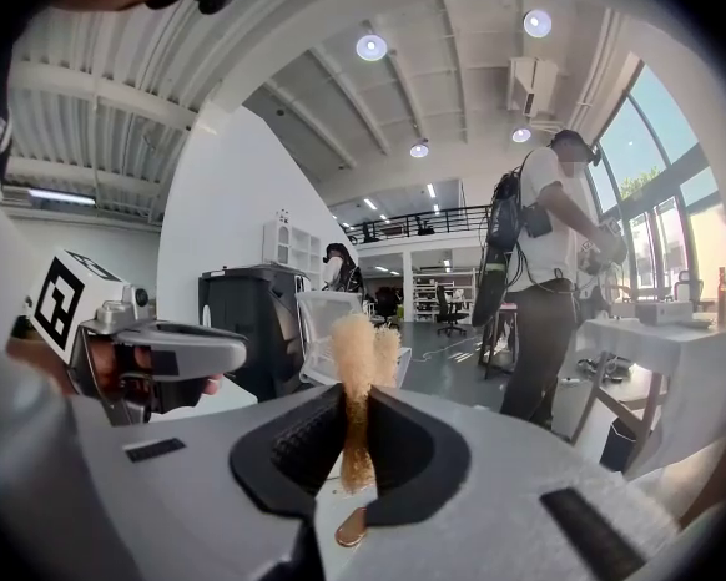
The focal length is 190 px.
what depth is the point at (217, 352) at approximately 0.10 metres
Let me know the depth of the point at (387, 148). approximately 5.16 metres
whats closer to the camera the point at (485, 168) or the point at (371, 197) the point at (485, 168)
